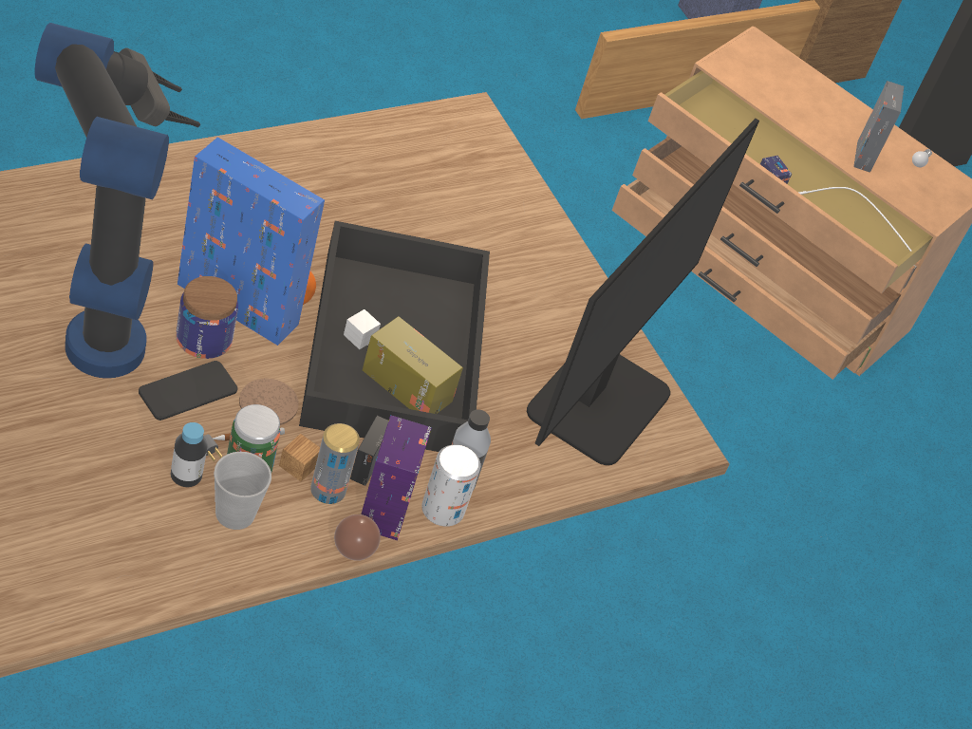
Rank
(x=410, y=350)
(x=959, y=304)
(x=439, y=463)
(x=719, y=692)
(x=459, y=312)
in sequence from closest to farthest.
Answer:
(x=439, y=463) → (x=410, y=350) → (x=459, y=312) → (x=719, y=692) → (x=959, y=304)

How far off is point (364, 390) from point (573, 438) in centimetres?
33.7

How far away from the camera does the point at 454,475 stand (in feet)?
8.926

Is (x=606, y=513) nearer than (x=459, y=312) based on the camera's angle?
No

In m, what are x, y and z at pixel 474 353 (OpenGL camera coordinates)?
(-0.019, 0.017, -2.954)

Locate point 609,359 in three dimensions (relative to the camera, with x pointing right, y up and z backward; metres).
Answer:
(0.190, 0.008, -2.880)

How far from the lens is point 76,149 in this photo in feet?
14.019

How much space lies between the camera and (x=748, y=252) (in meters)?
4.207

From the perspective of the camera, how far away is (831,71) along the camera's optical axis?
16.389 ft

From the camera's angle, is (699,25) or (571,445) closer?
(571,445)

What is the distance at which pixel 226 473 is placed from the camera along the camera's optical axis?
271.2cm

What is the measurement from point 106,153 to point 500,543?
59.32 inches

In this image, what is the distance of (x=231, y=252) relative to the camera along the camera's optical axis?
289.4 centimetres

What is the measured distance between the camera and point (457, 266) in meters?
3.121

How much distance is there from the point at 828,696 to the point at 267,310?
149.2 centimetres

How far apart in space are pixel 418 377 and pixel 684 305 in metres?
1.595

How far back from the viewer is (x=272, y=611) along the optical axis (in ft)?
11.746
